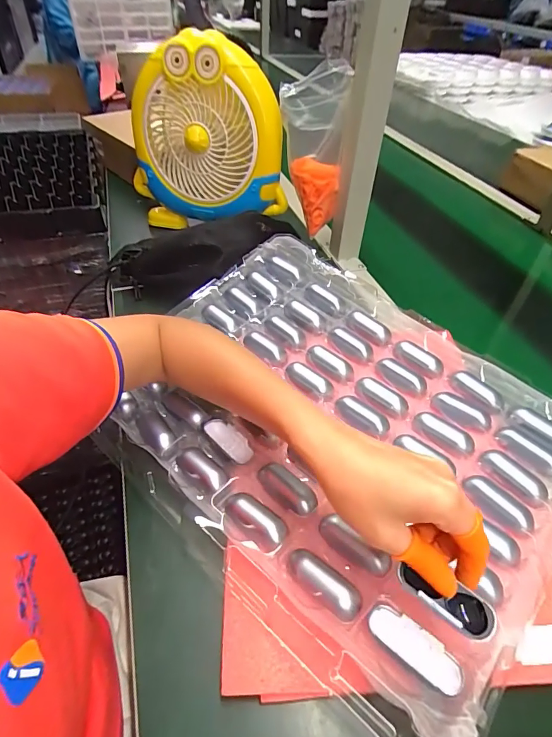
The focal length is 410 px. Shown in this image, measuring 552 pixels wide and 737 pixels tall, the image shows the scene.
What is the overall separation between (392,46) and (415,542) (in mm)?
534

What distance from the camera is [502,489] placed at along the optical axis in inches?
13.81

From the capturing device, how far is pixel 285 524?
32.4 cm

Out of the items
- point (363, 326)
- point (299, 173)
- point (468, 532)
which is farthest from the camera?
point (299, 173)

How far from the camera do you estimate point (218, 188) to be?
26.06 inches

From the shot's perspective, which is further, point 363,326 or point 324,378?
point 363,326

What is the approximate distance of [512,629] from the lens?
268mm

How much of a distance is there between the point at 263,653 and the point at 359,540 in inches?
4.00

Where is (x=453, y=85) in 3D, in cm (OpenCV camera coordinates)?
(69.2, -110.3, 158.3)

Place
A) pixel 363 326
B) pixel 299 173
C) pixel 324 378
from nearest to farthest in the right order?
pixel 324 378 → pixel 363 326 → pixel 299 173

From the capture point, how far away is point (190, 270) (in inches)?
21.98

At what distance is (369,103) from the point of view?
526mm

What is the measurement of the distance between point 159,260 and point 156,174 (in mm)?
194

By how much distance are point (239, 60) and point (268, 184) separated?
15.7cm

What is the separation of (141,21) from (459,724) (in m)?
2.65

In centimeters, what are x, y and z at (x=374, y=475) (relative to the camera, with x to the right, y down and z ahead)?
(5.8, 6.3, 23.9)

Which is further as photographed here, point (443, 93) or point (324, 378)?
point (443, 93)

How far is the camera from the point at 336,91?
21.42 inches

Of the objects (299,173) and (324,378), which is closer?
(324,378)

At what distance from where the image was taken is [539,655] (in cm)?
27.9

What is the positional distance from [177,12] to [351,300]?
2.04m

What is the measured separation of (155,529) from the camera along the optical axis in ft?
1.17

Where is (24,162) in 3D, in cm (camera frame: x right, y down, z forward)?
(-47.2, -38.7, 76.4)
